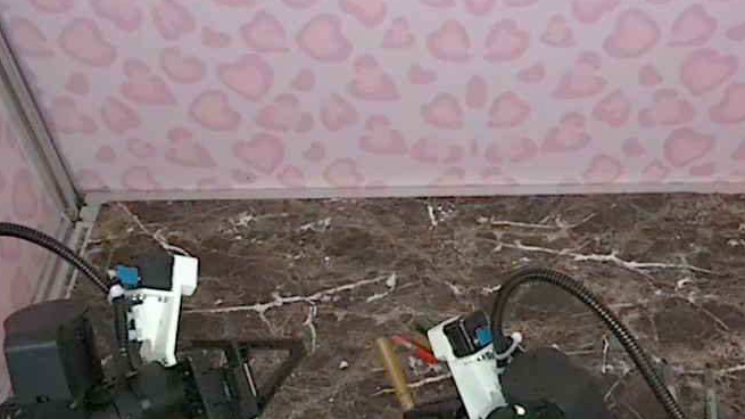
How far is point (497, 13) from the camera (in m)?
1.052
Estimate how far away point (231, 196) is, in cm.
124.5
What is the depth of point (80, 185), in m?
1.260
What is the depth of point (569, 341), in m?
1.072
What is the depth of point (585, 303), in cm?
59.6
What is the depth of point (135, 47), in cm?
108.1
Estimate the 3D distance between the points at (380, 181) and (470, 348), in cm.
59.2
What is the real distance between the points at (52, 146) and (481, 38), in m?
0.610
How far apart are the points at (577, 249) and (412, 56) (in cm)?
34.0
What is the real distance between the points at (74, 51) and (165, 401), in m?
0.619
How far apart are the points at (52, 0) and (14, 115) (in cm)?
17.3
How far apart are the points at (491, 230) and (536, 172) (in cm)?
12.4
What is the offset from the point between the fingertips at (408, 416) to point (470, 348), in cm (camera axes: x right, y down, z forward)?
5.4, -7.5, -10.5
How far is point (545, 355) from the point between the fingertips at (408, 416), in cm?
20.4
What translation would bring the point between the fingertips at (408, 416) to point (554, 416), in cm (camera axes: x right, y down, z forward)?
11.4, -3.2, -18.2
